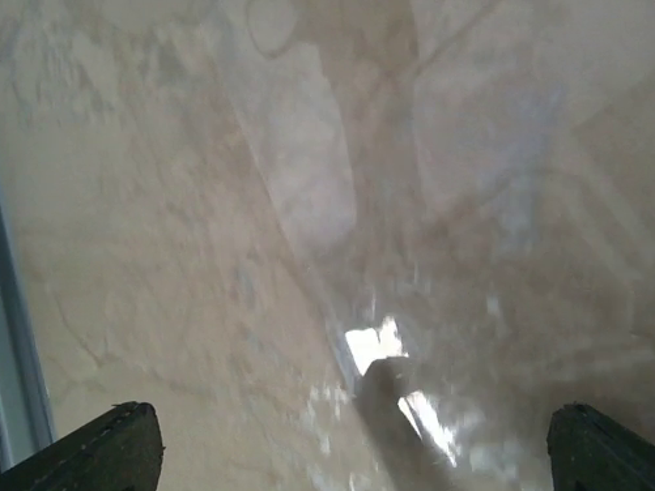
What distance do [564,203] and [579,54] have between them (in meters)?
0.030

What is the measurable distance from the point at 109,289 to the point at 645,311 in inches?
6.49

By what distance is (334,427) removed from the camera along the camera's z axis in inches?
4.89

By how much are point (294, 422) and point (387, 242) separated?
53mm

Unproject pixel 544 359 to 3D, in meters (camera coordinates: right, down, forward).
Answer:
(0.043, 0.022, 0.098)

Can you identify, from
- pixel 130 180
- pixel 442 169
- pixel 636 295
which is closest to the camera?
pixel 636 295

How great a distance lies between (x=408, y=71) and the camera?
0.398 ft

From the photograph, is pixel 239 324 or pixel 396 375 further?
pixel 239 324

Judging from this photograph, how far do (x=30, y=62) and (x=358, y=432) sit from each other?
0.221m

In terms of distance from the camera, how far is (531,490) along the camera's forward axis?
0.097 meters

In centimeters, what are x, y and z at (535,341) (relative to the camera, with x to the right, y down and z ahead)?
(4.1, 1.9, 9.9)

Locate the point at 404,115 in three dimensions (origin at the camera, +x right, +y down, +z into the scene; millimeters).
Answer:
(18, -31, 121)

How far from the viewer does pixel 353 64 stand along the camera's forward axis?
131 millimetres

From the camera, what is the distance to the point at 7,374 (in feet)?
0.761

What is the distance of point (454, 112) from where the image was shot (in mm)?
114

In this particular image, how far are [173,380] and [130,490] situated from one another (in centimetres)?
7.3

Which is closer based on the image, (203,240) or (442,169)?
(442,169)

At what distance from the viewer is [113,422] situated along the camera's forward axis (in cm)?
8.5

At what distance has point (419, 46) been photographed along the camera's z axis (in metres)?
0.120

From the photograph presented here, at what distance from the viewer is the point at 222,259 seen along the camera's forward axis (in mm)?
152

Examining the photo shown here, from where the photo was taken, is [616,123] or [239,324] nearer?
[616,123]

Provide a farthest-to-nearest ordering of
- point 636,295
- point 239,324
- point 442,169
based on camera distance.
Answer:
1. point 239,324
2. point 442,169
3. point 636,295

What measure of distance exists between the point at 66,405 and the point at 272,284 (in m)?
0.111
